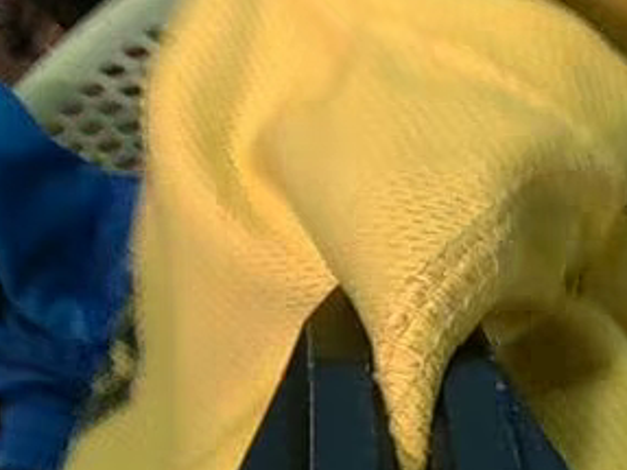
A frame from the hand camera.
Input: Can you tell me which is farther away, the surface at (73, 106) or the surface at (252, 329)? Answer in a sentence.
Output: I think the surface at (73, 106).
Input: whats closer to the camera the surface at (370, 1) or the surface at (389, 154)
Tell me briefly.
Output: Looks like the surface at (389, 154).
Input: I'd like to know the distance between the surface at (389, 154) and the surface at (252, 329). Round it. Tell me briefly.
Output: 1 in or so.
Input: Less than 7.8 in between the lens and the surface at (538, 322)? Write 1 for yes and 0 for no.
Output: 1
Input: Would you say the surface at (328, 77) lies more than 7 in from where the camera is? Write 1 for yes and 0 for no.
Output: 0
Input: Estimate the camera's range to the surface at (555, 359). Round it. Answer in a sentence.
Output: It's roughly 4 in from the lens.
